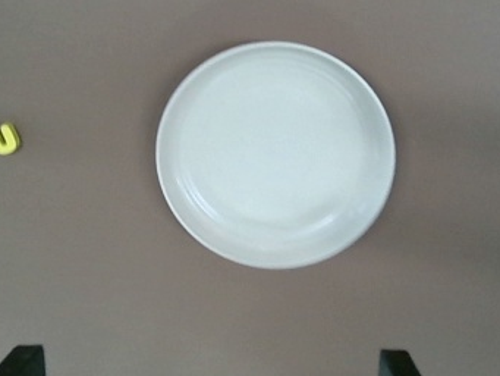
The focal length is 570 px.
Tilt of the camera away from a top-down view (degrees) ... 23 deg
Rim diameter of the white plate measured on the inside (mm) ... 192 millimetres
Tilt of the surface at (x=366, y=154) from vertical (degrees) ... 67 deg
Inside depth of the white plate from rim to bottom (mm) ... 18 millimetres
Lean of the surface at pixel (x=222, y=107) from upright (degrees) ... 87 deg
